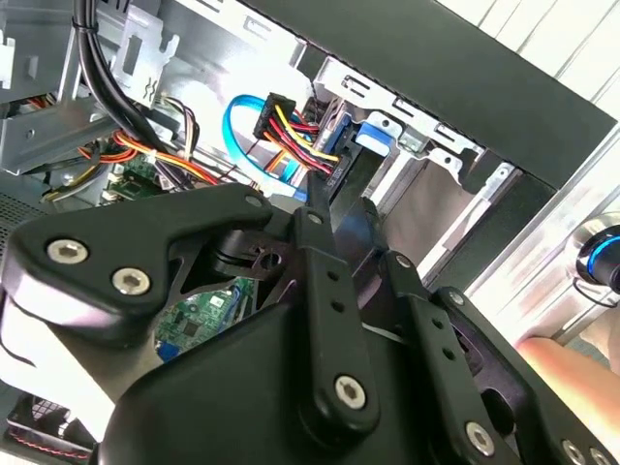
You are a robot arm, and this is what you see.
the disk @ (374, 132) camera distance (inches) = 7.2
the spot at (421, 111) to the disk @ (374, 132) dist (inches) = 1.0
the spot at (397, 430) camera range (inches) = 2.8
